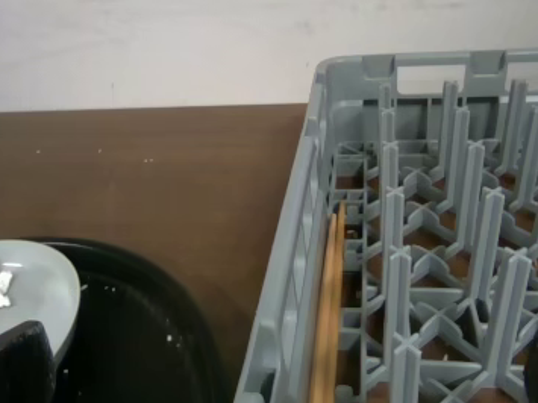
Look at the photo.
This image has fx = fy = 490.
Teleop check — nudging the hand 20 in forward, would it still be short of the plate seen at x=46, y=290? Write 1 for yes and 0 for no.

0

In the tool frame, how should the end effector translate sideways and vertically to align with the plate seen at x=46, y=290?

Left 16.9 cm and down 15.1 cm

